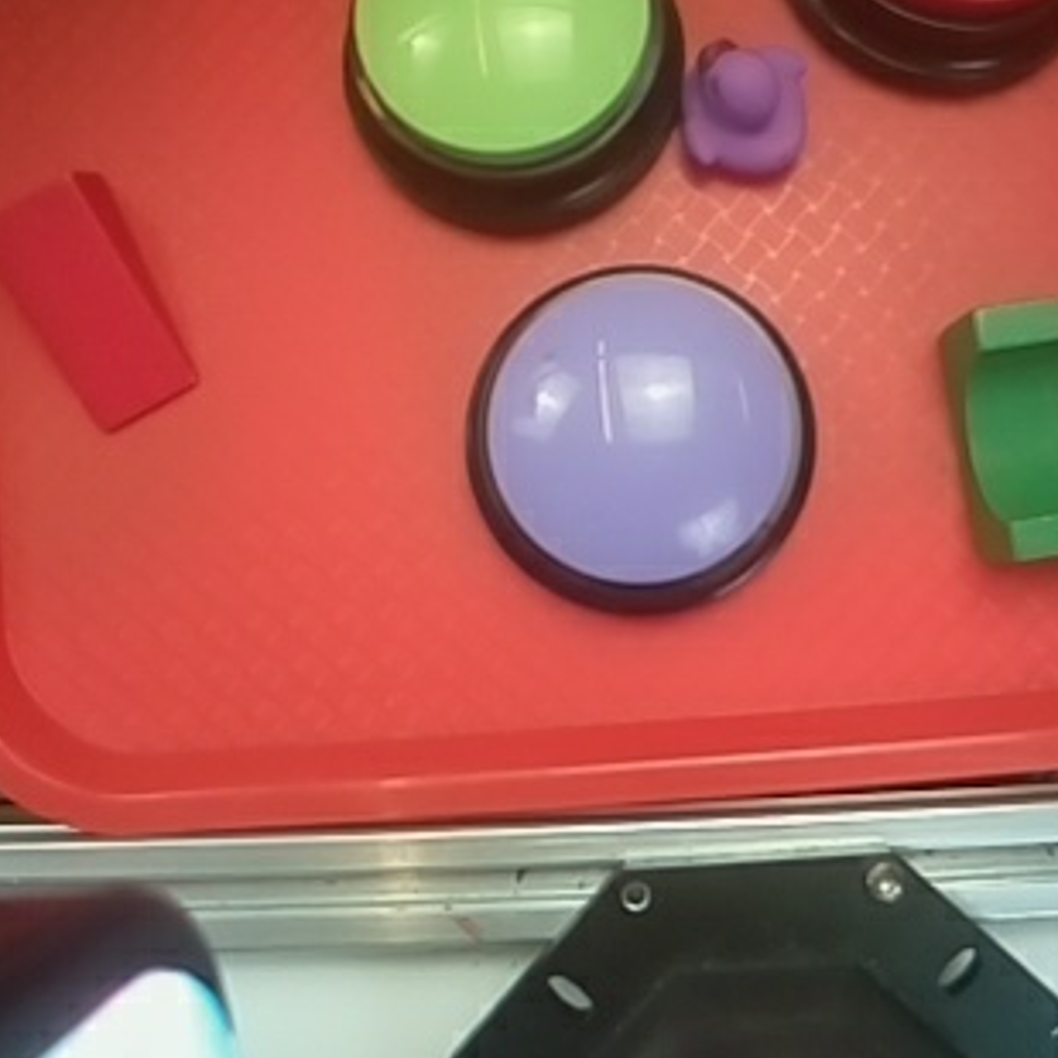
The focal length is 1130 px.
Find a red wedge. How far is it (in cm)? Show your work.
Location: (90, 299)
Opposite edges: (34, 194), (144, 414)
Apparent size = sqrt((144 - 34)**2 + (414 - 194)**2) = 246 px
Real size ~ 6.7 cm
Distance from the camera = focal length * real size / apparent size = 1130 * 6.7 / 246 = 30.8 cm
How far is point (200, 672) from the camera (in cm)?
30.2
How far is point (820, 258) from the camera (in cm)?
31.0
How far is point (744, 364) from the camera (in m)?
0.278
